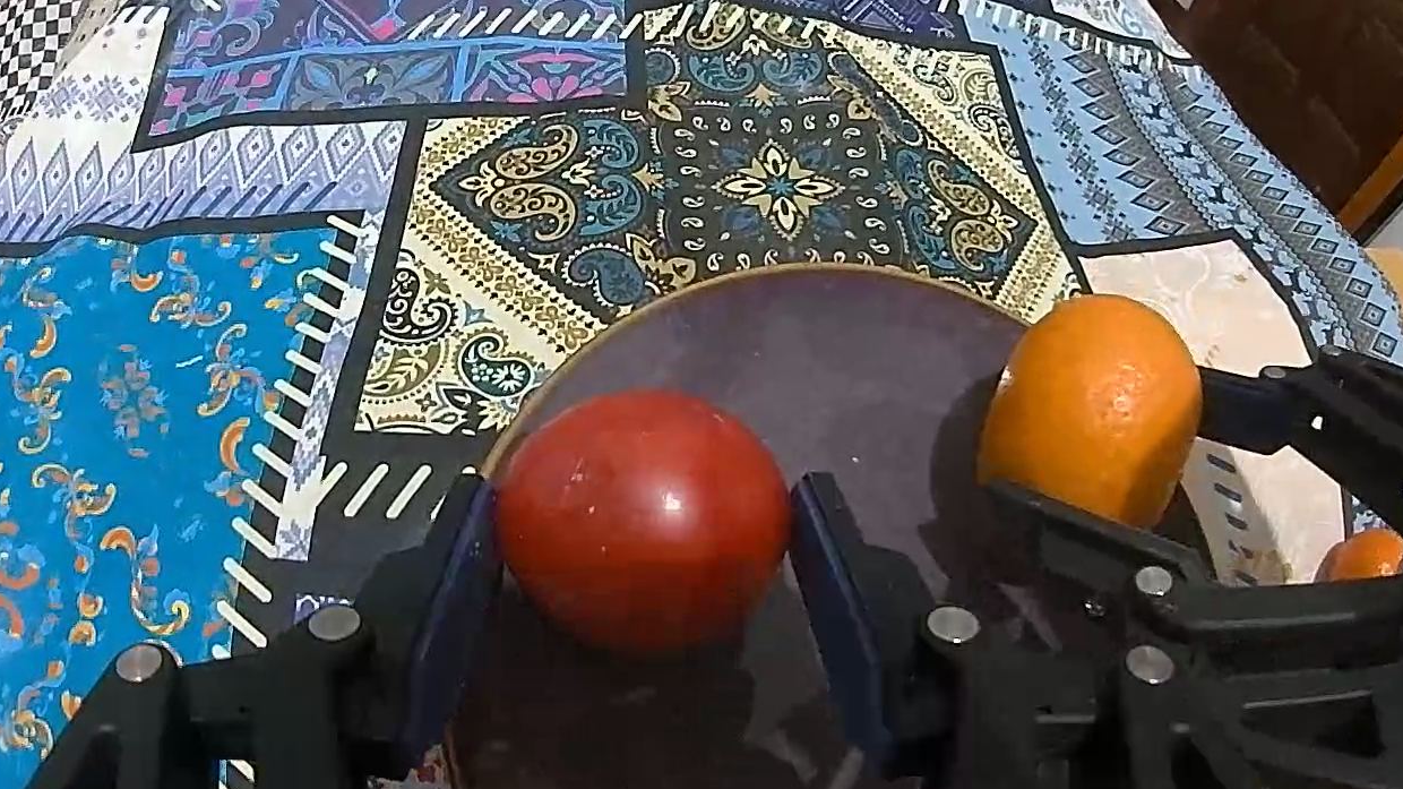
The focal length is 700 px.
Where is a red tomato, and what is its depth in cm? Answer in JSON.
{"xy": [643, 514], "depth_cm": 9.9}
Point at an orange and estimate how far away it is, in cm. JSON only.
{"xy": [1095, 406], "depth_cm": 11.8}
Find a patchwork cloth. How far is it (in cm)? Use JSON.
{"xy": [510, 34], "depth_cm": 23.8}
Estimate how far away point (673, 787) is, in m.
0.107
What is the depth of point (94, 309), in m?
0.170
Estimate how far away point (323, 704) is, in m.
0.061
